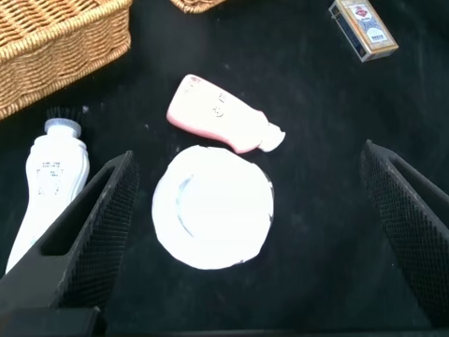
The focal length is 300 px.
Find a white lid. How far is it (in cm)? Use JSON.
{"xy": [274, 136], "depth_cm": 30.3}
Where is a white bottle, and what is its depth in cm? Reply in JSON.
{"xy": [58, 158], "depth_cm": 21.8}
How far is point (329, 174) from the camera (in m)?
0.331
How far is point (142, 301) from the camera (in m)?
0.234
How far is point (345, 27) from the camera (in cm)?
42.0
